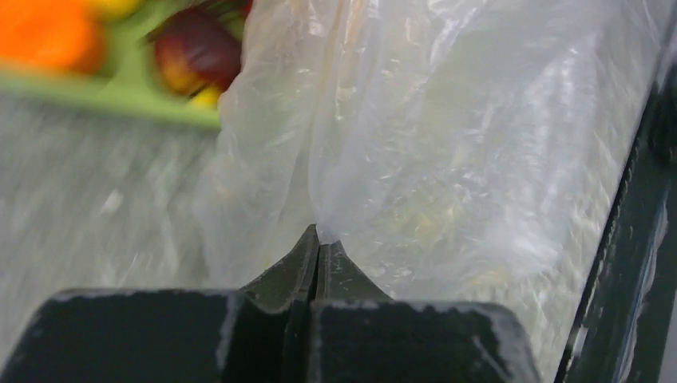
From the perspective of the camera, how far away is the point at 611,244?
41.0 centimetres

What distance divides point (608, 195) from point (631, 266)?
89mm

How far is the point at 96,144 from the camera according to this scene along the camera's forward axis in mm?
261

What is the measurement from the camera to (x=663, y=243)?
434 mm

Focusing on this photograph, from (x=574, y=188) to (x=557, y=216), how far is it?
0.049 meters

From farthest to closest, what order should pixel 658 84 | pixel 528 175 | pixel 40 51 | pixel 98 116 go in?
1. pixel 658 84
2. pixel 528 175
3. pixel 98 116
4. pixel 40 51

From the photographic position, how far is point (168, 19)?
236 mm

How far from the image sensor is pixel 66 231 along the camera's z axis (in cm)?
24.4

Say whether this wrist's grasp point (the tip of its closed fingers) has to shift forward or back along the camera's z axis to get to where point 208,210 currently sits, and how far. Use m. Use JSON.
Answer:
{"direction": "forward", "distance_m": 0.123}

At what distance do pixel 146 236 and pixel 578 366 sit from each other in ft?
1.436

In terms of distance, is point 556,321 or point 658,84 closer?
point 556,321

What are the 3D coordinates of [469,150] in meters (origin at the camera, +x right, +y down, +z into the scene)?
(0.138, -0.045, 0.360)

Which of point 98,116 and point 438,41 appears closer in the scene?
point 98,116

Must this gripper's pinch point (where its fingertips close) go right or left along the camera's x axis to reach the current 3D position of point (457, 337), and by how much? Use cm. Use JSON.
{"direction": "right", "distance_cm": 1.7}

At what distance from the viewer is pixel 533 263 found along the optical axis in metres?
0.369

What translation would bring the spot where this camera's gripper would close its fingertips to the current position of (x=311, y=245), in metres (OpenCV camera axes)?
(-0.002, 0.000, -0.035)

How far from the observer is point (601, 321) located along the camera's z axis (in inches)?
15.00

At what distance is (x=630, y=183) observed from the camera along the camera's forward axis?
44.2 centimetres

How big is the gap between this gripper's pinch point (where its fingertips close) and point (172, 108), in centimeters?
13.0

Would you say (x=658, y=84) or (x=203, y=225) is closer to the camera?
(x=203, y=225)

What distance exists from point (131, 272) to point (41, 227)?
0.067 meters

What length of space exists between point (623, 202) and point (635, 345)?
16.9 centimetres

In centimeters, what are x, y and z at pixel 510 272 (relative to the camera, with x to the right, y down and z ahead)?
(18.0, 8.2, 35.7)

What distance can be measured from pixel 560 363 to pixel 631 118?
13.87 inches

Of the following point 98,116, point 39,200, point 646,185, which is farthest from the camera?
point 646,185

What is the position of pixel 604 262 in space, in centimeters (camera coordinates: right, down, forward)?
(31.5, 8.1, 40.1)

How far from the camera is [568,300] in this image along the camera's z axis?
1.229ft
